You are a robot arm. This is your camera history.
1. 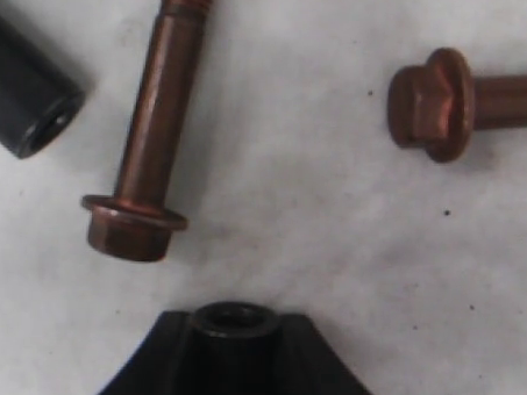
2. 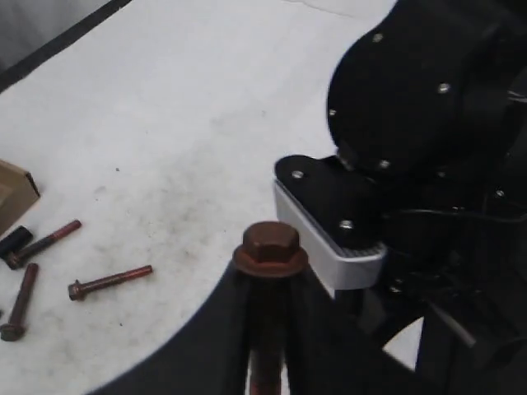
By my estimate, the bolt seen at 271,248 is 102 mm from the camera.
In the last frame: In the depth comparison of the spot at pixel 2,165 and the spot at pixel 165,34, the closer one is the spot at pixel 2,165.
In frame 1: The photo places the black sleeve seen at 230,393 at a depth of 105 mm.
